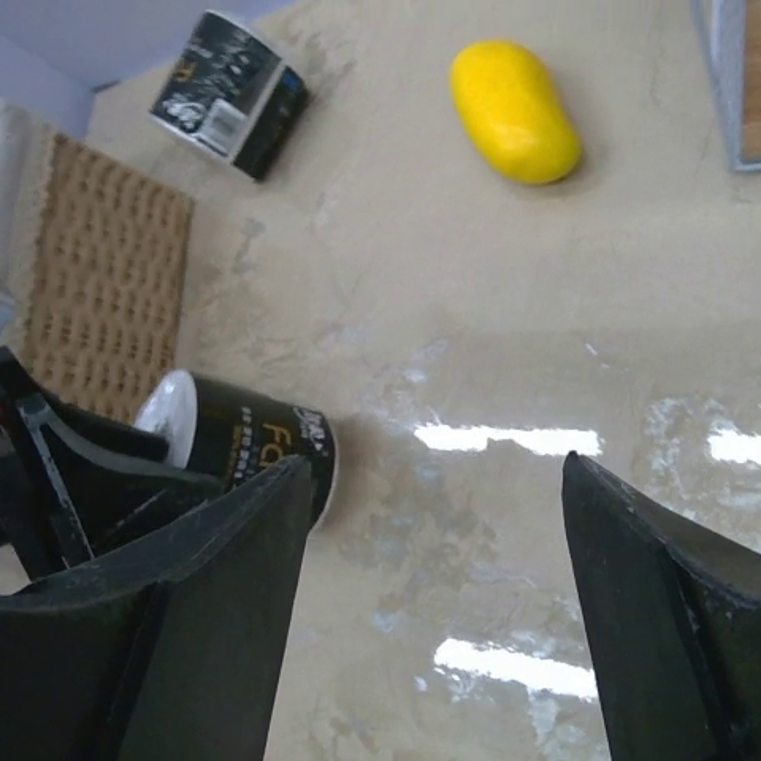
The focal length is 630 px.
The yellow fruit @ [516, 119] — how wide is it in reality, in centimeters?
To fit around the yellow fruit @ [516, 119], the fingers should spread 6.1 cm.
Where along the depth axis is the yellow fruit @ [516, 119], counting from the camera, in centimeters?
Relative to the camera, the yellow fruit @ [516, 119] sits at a depth of 38.6 cm.
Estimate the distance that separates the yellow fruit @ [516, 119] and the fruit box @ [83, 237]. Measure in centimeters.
distance from the yellow fruit @ [516, 119] to the fruit box @ [83, 237] is roughly 38.2 cm
